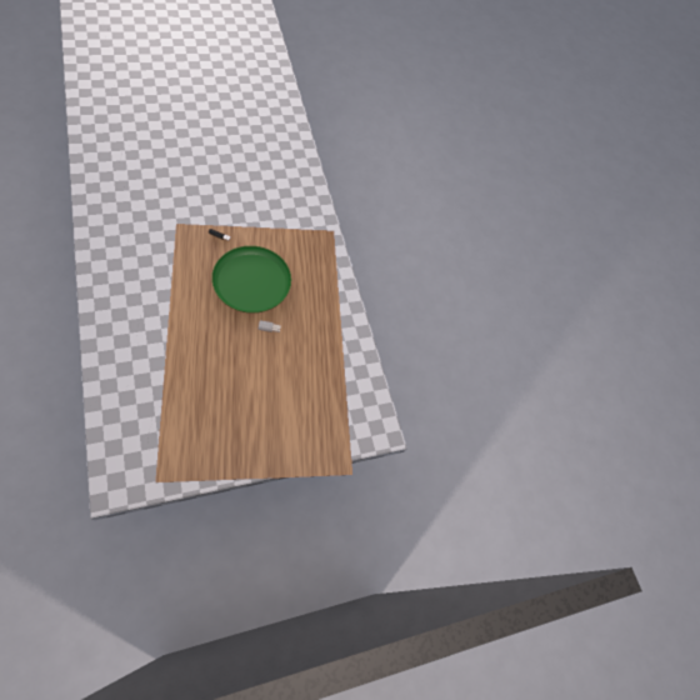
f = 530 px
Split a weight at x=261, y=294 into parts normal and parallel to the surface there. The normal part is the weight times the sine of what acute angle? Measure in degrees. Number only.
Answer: 90
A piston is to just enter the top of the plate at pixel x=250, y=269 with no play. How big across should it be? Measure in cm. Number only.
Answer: 14.9
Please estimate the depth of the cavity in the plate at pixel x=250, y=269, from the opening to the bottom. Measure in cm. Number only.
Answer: 1.5
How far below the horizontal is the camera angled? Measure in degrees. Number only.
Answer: 63
